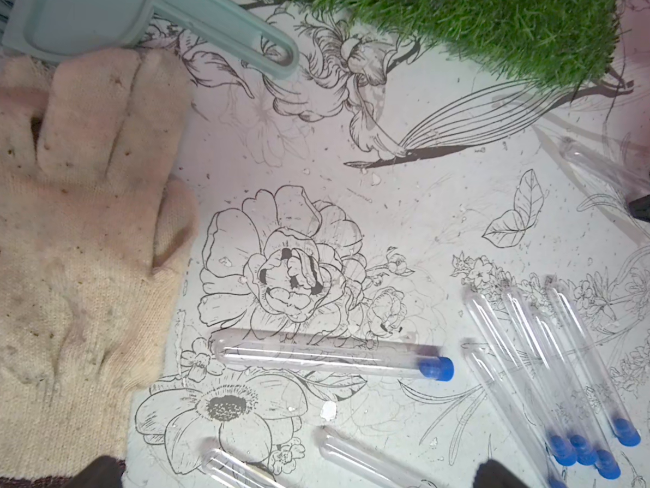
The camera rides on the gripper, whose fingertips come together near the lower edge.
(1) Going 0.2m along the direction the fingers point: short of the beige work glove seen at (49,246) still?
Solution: nope
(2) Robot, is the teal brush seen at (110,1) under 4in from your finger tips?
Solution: nope
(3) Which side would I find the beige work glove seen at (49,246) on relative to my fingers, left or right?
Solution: Going by the photo, left.
